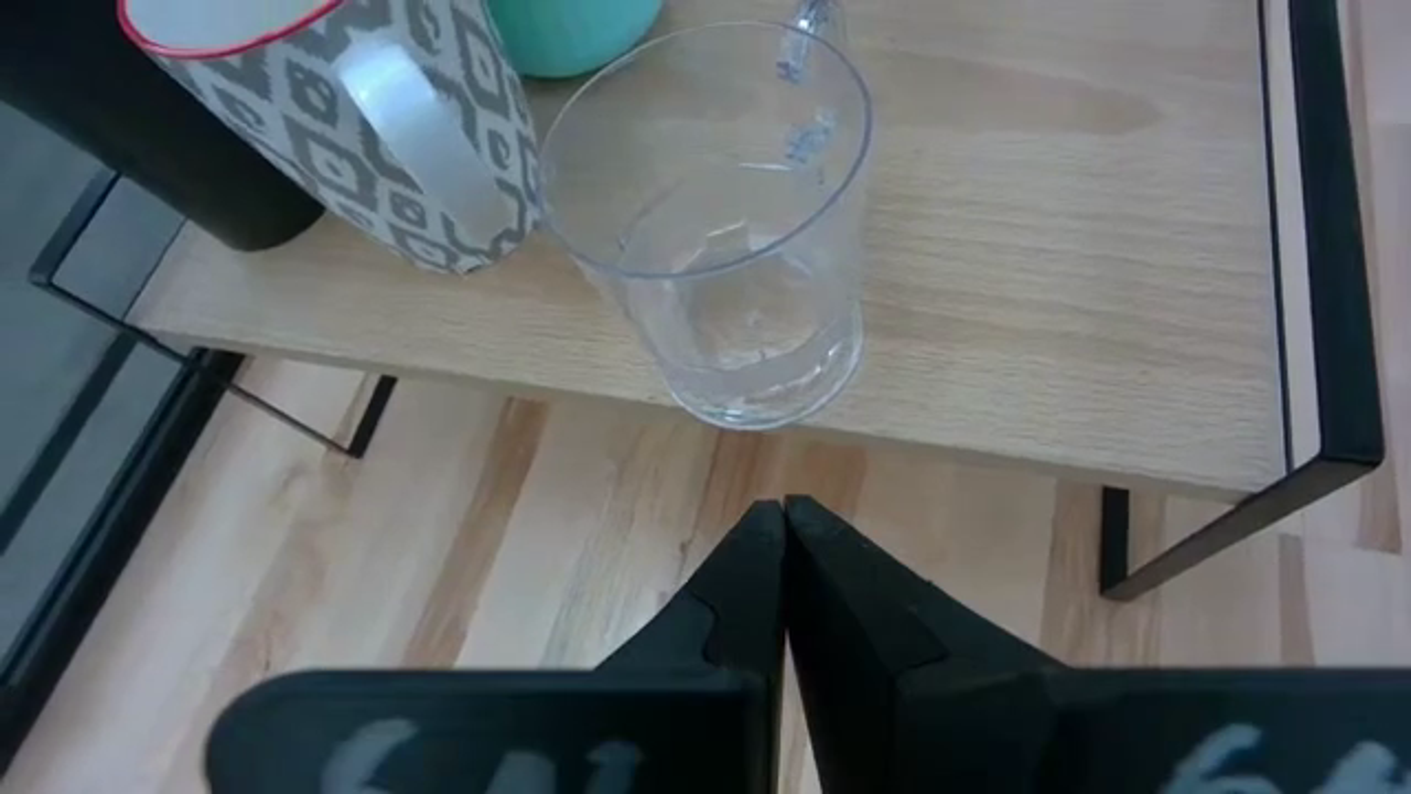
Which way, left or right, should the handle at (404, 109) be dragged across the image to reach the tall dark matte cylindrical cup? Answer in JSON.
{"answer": "left"}
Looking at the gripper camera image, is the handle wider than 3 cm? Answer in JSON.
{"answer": false}
